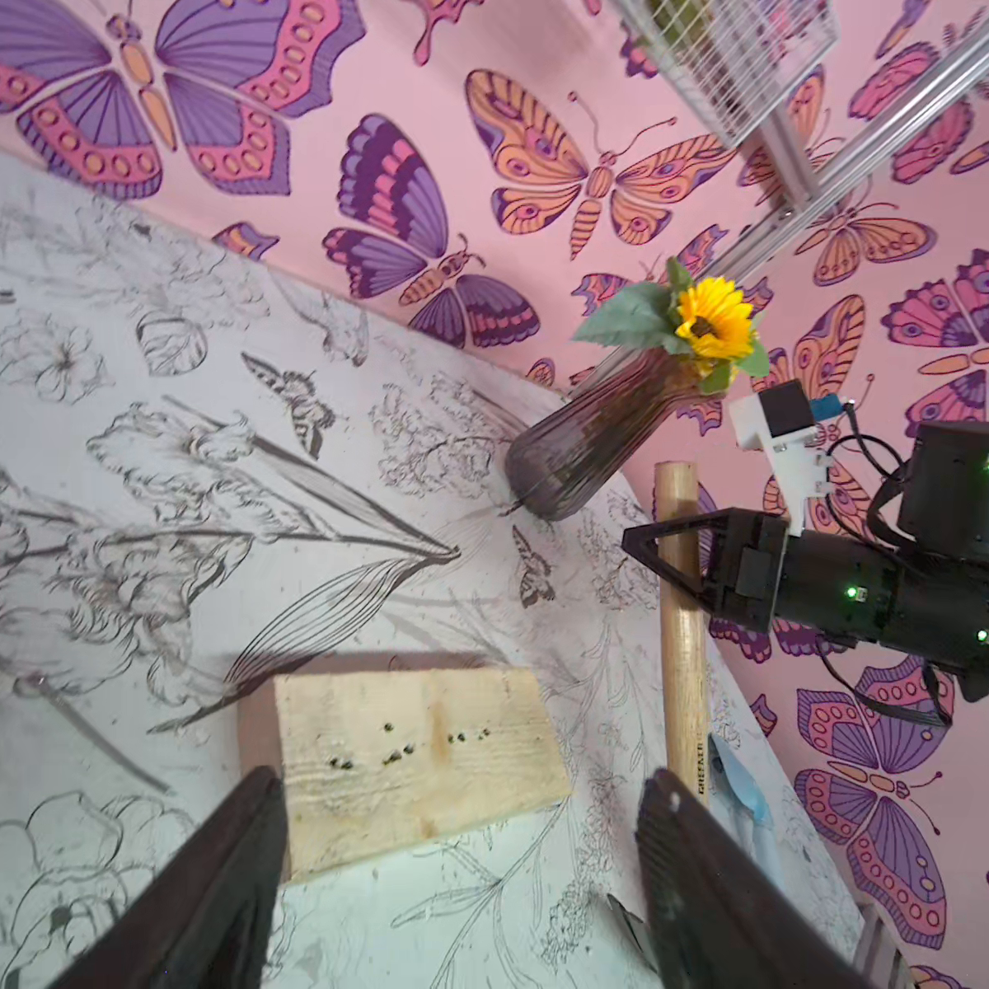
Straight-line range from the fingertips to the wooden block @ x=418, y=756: 220 mm.
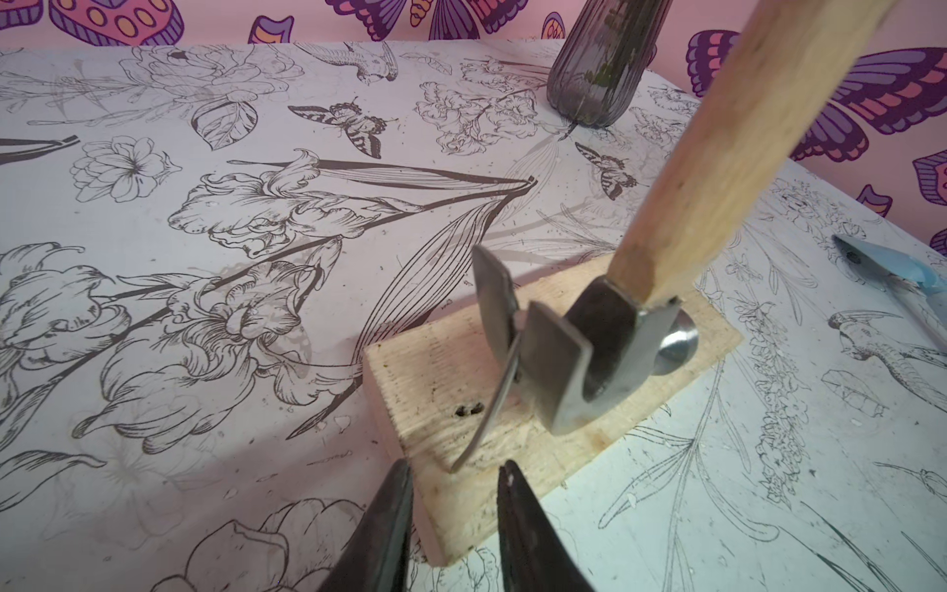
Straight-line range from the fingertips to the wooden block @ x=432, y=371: 52 mm.
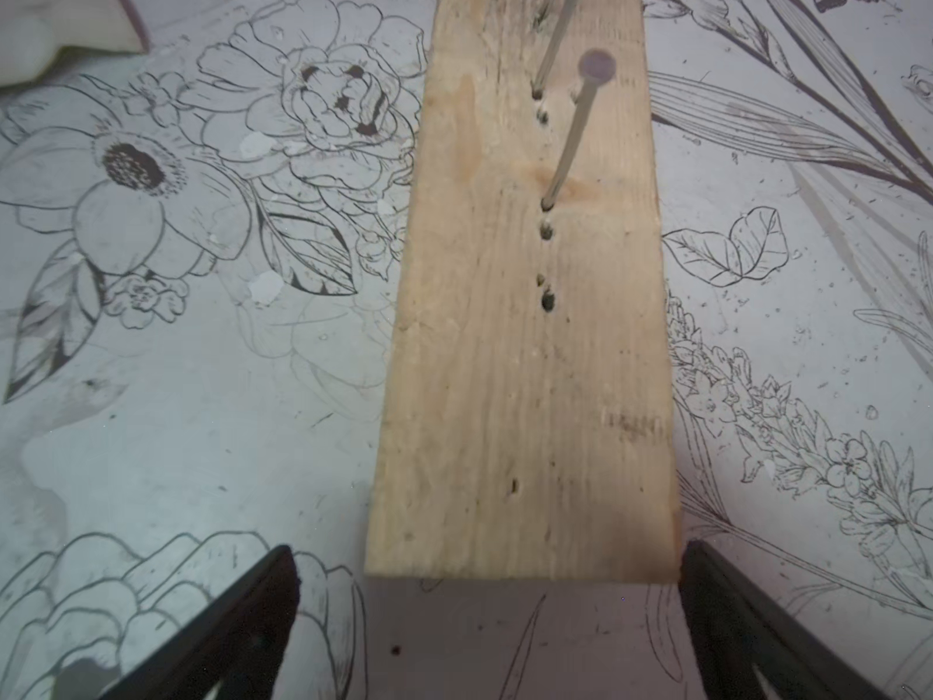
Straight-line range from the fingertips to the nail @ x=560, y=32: 157 mm.
